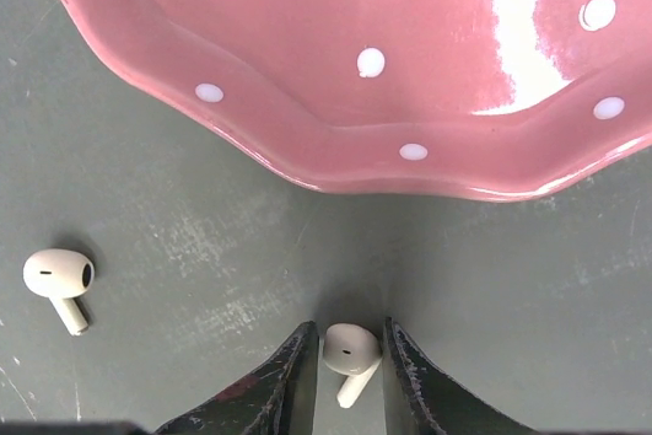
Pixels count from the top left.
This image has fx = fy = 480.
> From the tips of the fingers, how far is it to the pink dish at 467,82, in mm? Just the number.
78
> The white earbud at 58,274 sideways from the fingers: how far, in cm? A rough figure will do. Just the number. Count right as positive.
-9
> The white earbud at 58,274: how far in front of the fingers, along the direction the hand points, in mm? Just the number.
10
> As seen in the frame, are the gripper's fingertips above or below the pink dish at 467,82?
below
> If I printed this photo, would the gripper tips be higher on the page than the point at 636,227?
no
